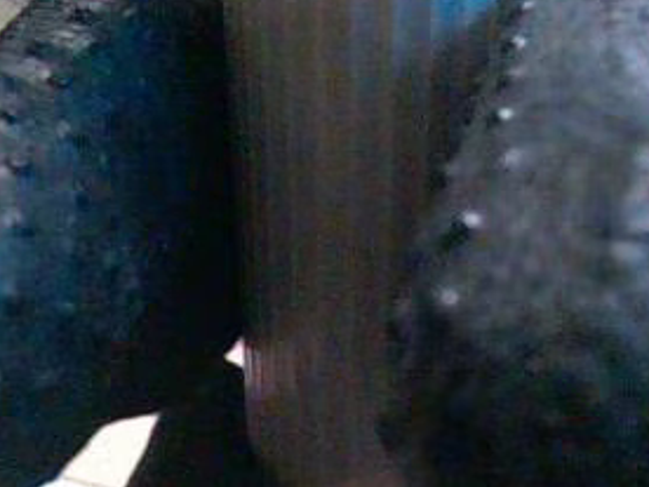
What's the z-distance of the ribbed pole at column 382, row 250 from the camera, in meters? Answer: 0.065m
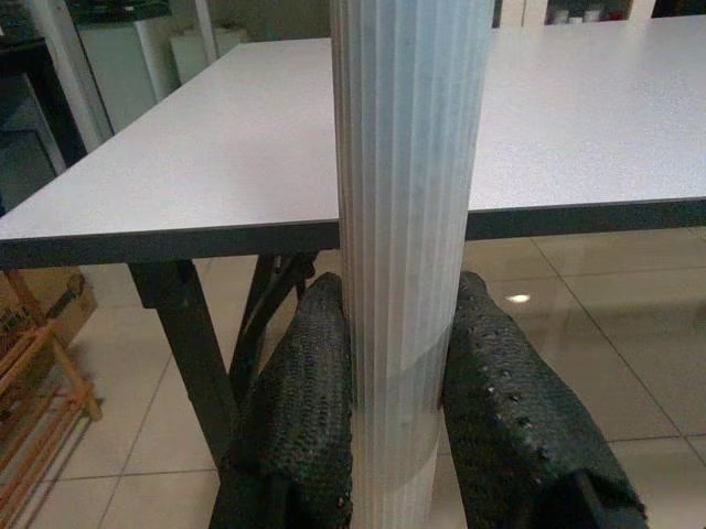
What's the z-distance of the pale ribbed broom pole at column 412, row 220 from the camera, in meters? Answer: 0.065m
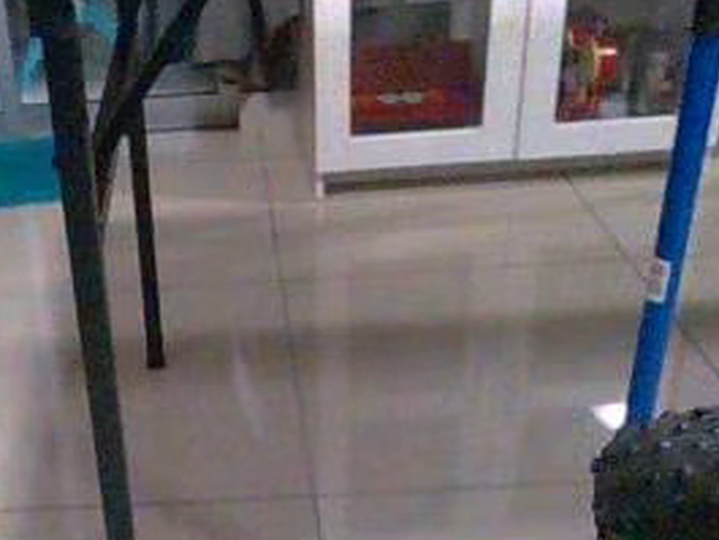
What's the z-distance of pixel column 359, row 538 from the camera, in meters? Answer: 1.226m
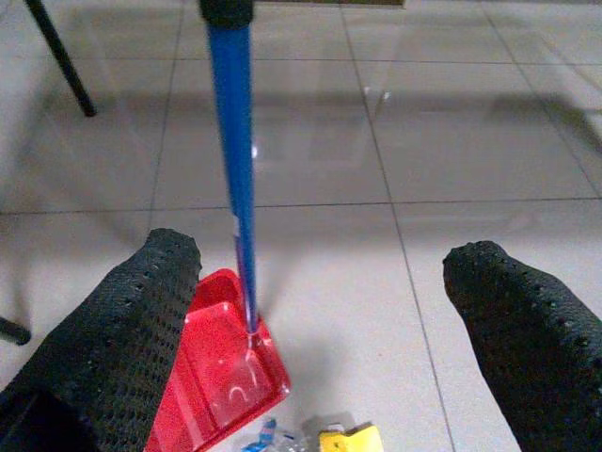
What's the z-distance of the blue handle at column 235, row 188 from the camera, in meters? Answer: 0.246m
